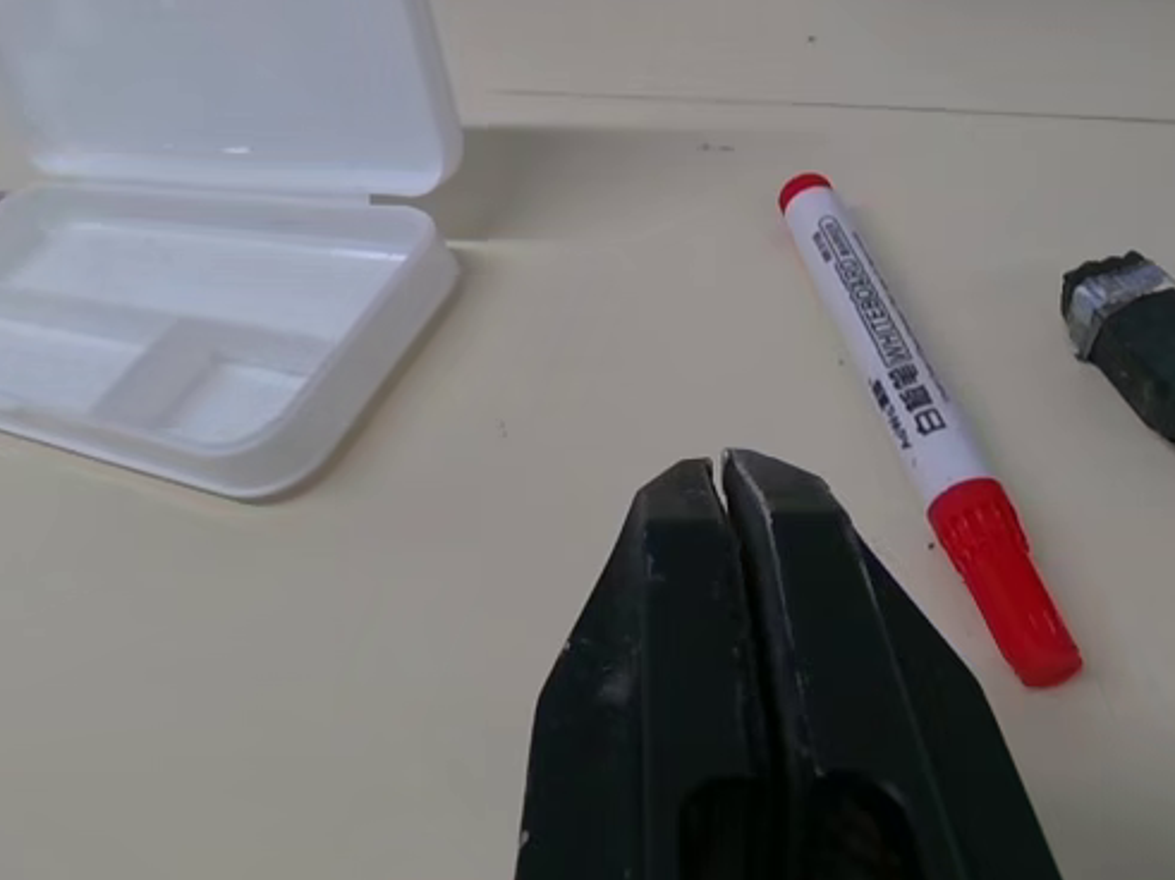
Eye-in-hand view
The red marker at (972, 520) is roughly 1.3 cm across.
The image puts the red marker at (972, 520) at a depth of 15.6 cm.
